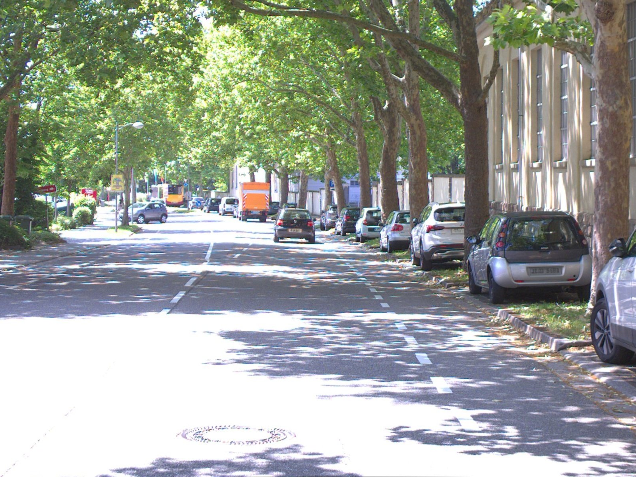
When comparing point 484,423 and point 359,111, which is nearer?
point 484,423

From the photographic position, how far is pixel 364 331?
17448 millimetres

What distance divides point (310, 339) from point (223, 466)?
8134mm

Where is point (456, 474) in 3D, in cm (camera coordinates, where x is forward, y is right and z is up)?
(810, 82, -140)

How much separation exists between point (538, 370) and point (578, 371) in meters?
0.39

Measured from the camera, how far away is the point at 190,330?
1713 centimetres

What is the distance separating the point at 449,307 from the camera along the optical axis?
70.8 ft

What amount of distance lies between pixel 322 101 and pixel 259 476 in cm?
5538

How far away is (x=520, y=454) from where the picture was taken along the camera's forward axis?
8.76 meters

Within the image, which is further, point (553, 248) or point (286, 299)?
point (286, 299)

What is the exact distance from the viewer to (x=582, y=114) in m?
33.4

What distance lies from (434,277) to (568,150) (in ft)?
25.7

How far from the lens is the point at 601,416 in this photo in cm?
1028

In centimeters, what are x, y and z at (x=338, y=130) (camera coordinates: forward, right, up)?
(7585, 116, 598)

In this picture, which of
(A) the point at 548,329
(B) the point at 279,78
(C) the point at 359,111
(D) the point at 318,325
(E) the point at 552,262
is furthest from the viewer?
(C) the point at 359,111

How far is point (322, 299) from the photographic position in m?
23.3

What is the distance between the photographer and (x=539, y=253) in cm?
2145

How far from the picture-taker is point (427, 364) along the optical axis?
13677 mm

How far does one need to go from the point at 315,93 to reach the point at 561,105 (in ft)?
92.8

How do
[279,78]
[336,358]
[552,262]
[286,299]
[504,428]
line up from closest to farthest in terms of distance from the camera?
1. [504,428]
2. [336,358]
3. [552,262]
4. [286,299]
5. [279,78]

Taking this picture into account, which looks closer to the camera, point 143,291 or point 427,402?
point 427,402

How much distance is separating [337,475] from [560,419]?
2698 millimetres

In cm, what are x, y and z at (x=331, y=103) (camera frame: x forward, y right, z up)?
(6355, 64, 623)
